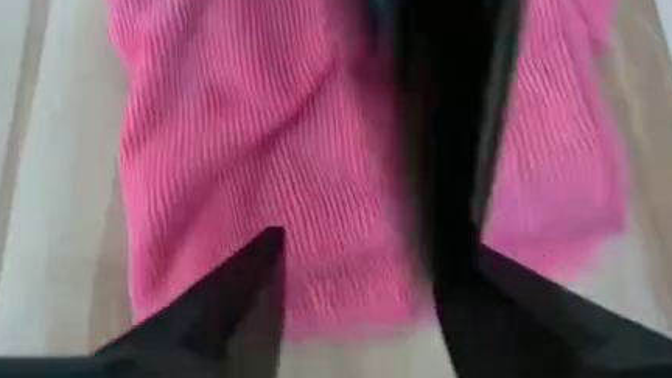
1. What's the depth of point [548, 316] in this frame (inches)? Tell me briefly.
Somewhere near 2.7 inches.
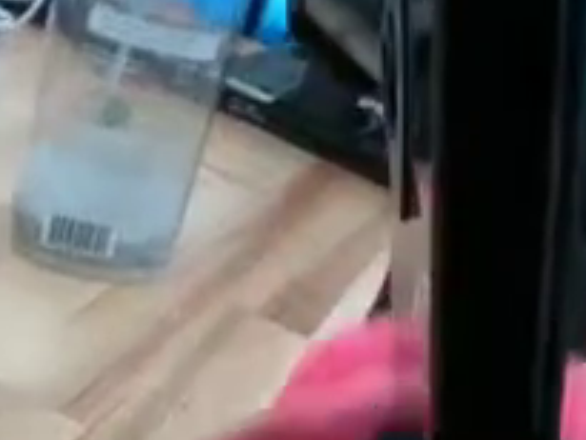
2. What's the depth of point [272, 181] in this frame (inches)? Tell me briefly.
Somewhere near 23.9 inches.
